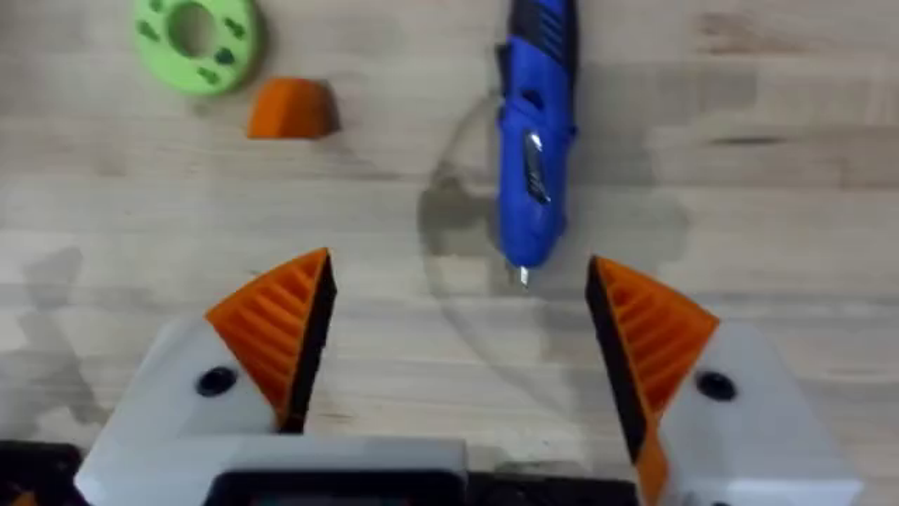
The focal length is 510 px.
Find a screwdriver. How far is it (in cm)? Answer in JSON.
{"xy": [535, 134], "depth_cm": 33.6}
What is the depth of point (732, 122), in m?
0.365
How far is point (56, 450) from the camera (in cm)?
46.1
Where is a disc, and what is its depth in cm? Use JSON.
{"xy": [198, 40], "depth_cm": 37.8}
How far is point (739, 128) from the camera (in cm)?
36.5
